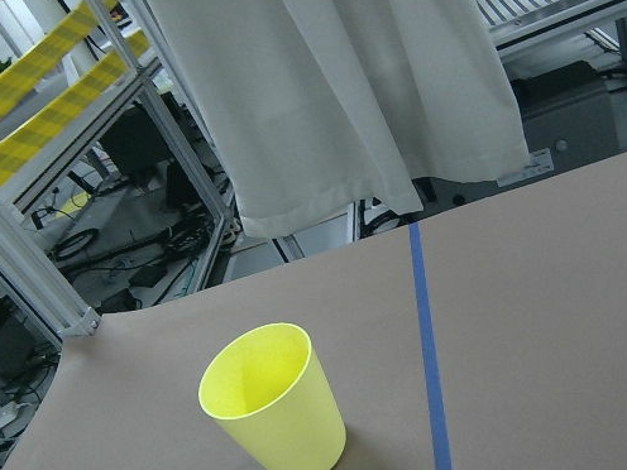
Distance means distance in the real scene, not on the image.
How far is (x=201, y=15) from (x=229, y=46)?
7.1 cm

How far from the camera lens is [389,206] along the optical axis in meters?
1.149

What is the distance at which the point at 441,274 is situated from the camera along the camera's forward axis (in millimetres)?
505

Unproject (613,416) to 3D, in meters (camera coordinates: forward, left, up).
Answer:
(0.330, -0.174, -0.105)

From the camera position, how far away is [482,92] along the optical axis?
102.9 centimetres

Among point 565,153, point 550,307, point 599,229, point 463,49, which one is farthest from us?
point 565,153

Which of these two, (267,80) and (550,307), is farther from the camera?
(267,80)

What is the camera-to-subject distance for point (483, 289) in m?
0.466

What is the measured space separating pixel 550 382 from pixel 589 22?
79.7cm

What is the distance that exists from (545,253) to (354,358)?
17.6cm

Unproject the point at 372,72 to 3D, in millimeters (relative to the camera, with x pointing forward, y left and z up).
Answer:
(1120, -112, 309)

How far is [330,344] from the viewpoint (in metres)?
0.496

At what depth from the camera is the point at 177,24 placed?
3.474ft

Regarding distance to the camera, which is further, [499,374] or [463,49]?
[463,49]

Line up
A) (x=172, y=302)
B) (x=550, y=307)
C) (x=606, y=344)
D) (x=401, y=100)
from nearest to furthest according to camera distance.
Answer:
(x=606, y=344)
(x=550, y=307)
(x=172, y=302)
(x=401, y=100)

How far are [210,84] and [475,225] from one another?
0.724 m

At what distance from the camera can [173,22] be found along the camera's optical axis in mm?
1055

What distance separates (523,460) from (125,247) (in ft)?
8.977

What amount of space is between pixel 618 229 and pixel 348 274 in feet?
0.789

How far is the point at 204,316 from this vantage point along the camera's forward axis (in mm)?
624

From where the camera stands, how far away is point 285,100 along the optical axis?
3.789 ft

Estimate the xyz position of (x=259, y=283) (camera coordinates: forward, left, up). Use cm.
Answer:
(62.8, 5.7, -5.2)

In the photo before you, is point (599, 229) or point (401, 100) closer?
point (599, 229)
